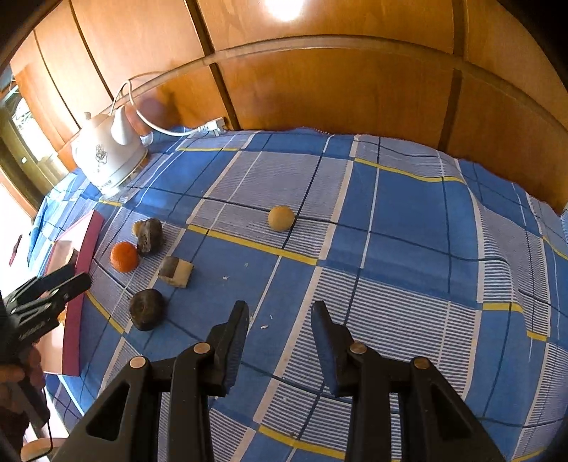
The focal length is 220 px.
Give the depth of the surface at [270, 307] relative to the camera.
approx. 18.5 centimetres
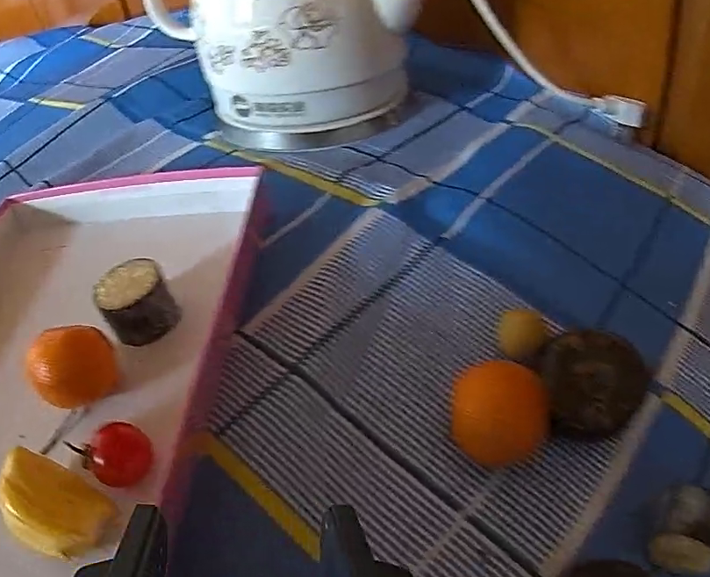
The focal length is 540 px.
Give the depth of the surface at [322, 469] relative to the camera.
approx. 19.6 centimetres
